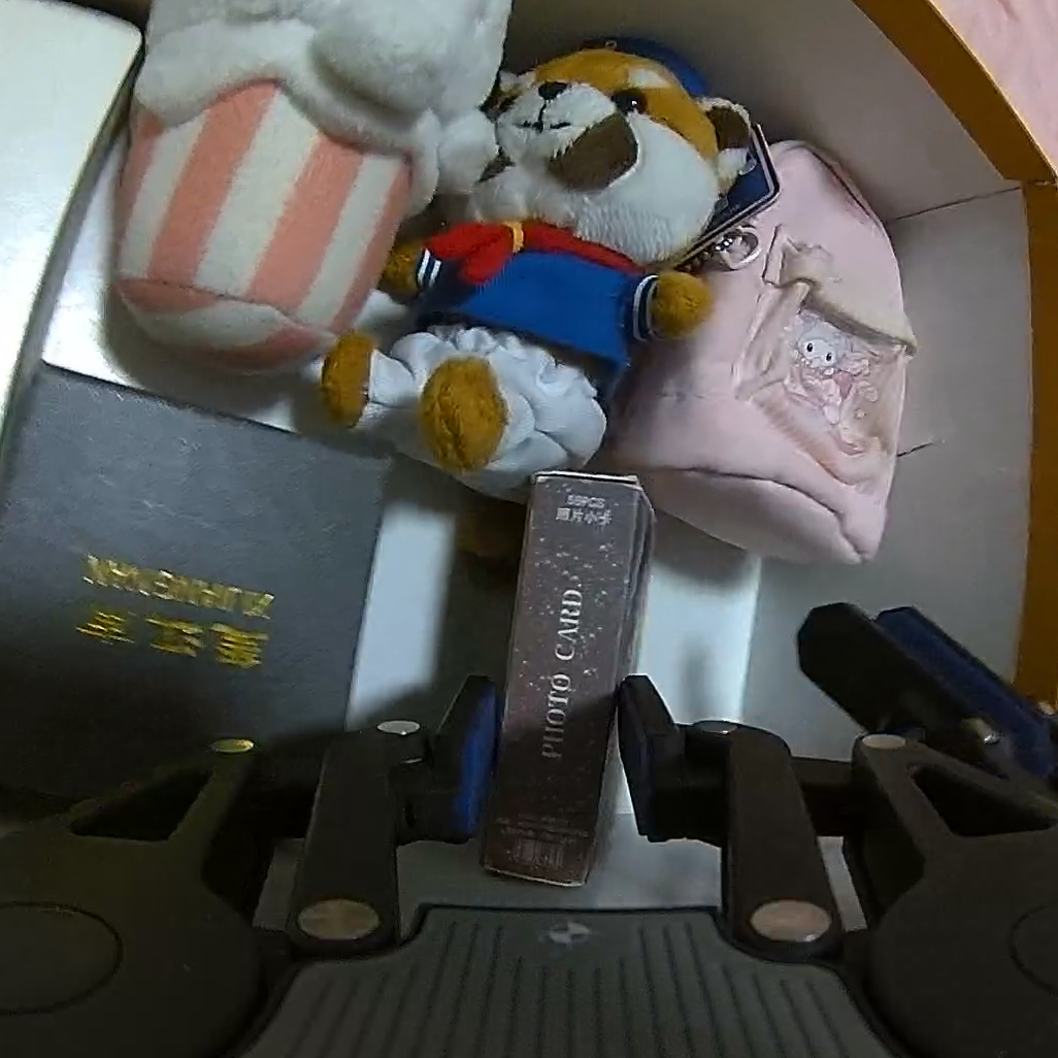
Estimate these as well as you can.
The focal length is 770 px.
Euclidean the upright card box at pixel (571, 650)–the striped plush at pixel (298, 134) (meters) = 0.10
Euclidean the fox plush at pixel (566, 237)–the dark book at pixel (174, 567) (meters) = 0.10
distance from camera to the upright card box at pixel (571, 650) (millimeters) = 141
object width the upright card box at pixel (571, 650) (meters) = 0.02
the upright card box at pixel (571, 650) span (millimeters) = 80
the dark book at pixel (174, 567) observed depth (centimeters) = 13
